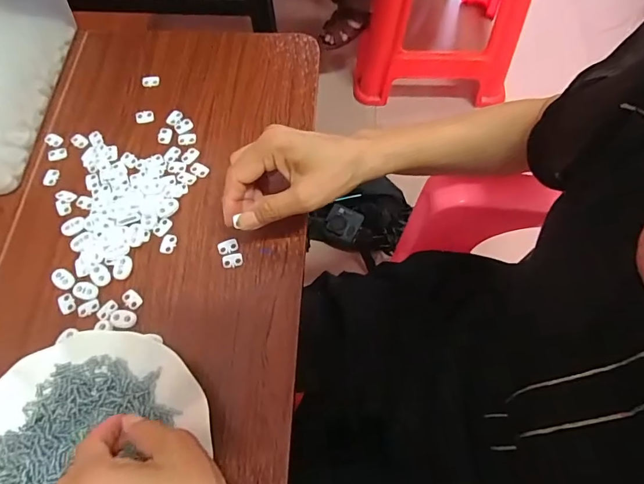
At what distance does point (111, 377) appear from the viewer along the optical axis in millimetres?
339

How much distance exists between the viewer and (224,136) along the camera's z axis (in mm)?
446

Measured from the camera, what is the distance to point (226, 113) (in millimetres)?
456

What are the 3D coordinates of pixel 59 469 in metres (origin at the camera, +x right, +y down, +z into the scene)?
(-0.197, 0.171, 0.314)

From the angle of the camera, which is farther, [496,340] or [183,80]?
[183,80]

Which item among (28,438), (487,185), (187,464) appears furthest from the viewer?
(487,185)

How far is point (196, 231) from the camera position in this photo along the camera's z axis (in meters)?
0.405

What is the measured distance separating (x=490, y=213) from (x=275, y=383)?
28.7cm

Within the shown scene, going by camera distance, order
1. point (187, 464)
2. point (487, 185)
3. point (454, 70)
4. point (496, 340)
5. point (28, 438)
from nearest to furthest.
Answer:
point (187, 464) → point (28, 438) → point (496, 340) → point (487, 185) → point (454, 70)

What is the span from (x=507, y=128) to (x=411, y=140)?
0.110 m

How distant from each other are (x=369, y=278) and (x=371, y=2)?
743mm

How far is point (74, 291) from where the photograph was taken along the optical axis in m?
0.379

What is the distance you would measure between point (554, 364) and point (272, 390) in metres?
0.241

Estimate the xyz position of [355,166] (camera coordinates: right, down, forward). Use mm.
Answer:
(27, -62, 343)

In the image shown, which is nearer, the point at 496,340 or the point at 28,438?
the point at 28,438

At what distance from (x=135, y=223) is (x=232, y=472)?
0.779 feet

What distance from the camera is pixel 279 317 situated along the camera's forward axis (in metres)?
0.368

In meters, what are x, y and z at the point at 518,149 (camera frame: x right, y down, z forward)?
(0.196, -0.092, 0.417)

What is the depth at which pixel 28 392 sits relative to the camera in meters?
0.334

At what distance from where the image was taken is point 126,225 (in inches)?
15.73

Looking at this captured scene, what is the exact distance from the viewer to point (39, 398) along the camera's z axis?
332mm

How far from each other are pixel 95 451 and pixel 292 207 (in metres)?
0.211

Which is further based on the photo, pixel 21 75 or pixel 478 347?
pixel 21 75
